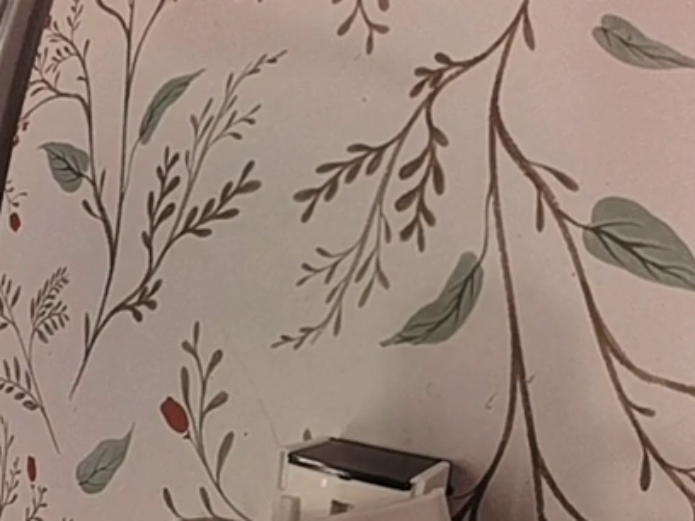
<question>How far does the point at x=382, y=259 lie from the point of view of this shot in centimeters?</question>
<answer>Around 12.8 centimeters.</answer>
<question>between the point at x=360, y=38 and the point at x=537, y=295 which is further from camera</question>
<answer>The point at x=360, y=38 is deeper.</answer>
<question>Determine whether the point at x=188, y=14 is positioned farther from the camera than the point at x=184, y=400.</question>
<answer>yes</answer>
<question>Is the point at x=104, y=314 nearer the camera than the point at x=588, y=293 is?</question>
<answer>no</answer>
<question>how far apart the point at x=188, y=14 and the point at x=537, y=295
(in centimeters)</question>
<answer>Somewhere around 13.5 centimeters.</answer>
